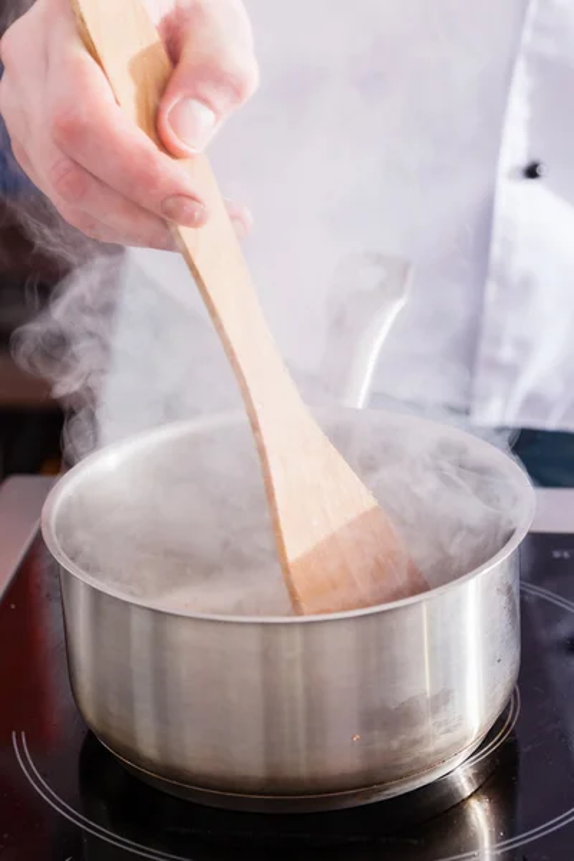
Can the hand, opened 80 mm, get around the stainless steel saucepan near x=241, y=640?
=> no
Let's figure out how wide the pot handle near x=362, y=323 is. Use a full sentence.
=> The width across the pot handle near x=362, y=323 works out to 29 mm.
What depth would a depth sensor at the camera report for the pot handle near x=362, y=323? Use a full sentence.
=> The z-distance from the camera to the pot handle near x=362, y=323 is 697 mm.
